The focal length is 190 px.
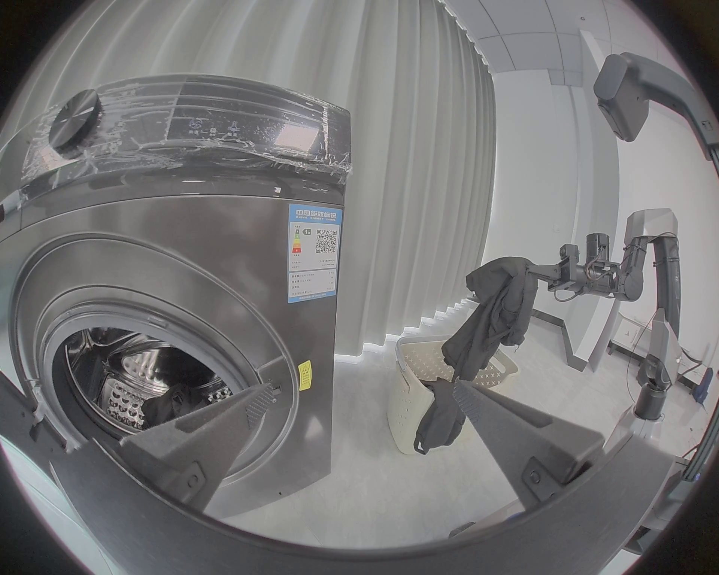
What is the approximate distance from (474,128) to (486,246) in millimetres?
1256

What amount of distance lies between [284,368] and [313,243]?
17.2 centimetres

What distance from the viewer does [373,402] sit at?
760 millimetres

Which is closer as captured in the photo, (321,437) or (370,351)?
(321,437)

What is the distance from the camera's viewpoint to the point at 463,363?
1.456 ft

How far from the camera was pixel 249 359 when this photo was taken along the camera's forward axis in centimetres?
21.3

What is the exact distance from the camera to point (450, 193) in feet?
3.754

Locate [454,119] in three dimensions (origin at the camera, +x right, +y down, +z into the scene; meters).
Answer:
(0.628, -1.105, 0.949)

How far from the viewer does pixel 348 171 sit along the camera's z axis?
198 millimetres

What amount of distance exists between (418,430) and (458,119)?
5.585ft

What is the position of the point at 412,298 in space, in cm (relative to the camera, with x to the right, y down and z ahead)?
(35.5, 7.7, 126.1)

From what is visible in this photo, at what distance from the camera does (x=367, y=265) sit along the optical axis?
2.847 ft

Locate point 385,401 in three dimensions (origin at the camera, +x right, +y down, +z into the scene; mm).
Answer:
(116, 498, 769)

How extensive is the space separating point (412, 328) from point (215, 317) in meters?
1.351

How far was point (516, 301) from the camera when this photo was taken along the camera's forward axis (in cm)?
33.1

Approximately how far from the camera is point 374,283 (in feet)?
3.284

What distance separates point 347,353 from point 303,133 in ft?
3.314

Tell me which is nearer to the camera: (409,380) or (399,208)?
(409,380)

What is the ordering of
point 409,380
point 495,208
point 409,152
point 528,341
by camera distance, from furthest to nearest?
point 495,208 → point 528,341 → point 409,152 → point 409,380

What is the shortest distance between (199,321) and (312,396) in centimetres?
21.0

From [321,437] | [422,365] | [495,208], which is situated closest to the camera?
[321,437]

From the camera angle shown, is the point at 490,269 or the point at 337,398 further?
the point at 337,398

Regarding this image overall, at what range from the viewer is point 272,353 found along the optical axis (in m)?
0.227
